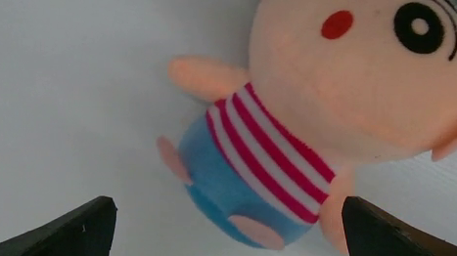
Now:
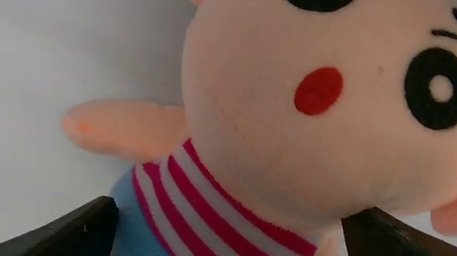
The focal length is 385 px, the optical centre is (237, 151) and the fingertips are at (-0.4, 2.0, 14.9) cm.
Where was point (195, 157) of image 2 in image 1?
[251, 92]
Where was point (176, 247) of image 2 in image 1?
[229, 152]
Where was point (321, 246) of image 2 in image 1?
[339, 175]
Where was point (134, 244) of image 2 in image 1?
[200, 151]
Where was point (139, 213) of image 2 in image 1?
[206, 130]
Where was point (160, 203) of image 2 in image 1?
[223, 123]
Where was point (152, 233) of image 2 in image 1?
[213, 142]
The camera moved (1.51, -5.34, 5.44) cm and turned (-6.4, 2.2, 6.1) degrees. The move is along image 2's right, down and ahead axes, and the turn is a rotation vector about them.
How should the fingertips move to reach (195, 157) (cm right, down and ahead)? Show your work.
Match in image 1: (251, 92)
Lens distortion: small
Corrected for the turn = (251, 92) rotated by (6.4, -2.2, -6.1) degrees = (228, 47)
Disparity in y = 47 - 157 = -110 px
Pixels from centre = 47 - 151 = -104 px
Depth = (focal length · move down - pixels from centre · move ahead) / disparity = (385 · (-5.34) - (-104) · 5.44) / (-110) = (-2055.9 - (-565.76)) / (-110) = -1490.14 / (-110) = 13.5 cm
Right of the camera = (x - centre x) · depth / focal length = (195 - 237) · 13.5 / 385 = -1.5 cm
Down from the camera = (y - centre y) · depth / focal length = (157 - 151) · 13.5 / 385 = 0.2 cm
From the fingertips = (right, down, depth) - fingertips = (-1.5, 0.2, 13.5) - (-0.4, 2.0, 14.9) = (-1.1, -1.8, -1.4) cm
Between the fingers? no
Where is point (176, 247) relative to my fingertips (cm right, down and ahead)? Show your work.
Match in image 1: (229, 152)
Lens distortion: small
Corrected for the turn = (229, 152) rotated by (6.4, -2.2, -6.1) degrees = (212, 111)
Disparity in y = 111 - 247 = -136 px
Pixels from centre = 111 - 151 = -40 px
Depth = (focal length · move down - pixels from centre · move ahead) / disparity = (385 · (-5.34) - (-40) · 5.44) / (-136) = (-2055.9 - (-217.6)) / (-136) = -1838.3 / (-136) = 13.5 cm
Right of the camera = (x - centre x) · depth / focal length = (176 - 237) · 13.5 / 385 = -2.1 cm
Down from the camera = (y - centre y) · depth / focal length = (247 - 151) · 13.5 / 385 = 3.4 cm
From the fingertips = (right, down, depth) - fingertips = (-2.1, 3.4, 13.5) - (-0.4, 2.0, 14.9) = (-1.7, 1.4, -1.4) cm
Between the fingers? yes
